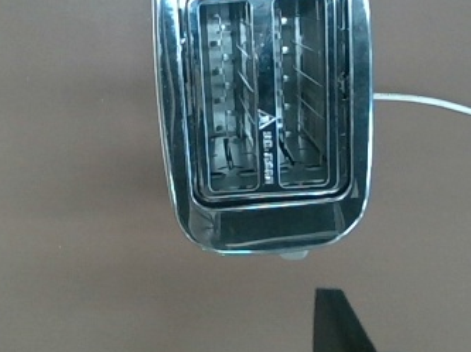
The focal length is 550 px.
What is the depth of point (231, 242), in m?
0.412
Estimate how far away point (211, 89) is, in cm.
41.5
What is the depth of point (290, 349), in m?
0.636
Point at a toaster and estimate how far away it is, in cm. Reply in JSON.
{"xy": [262, 78], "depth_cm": 39.5}
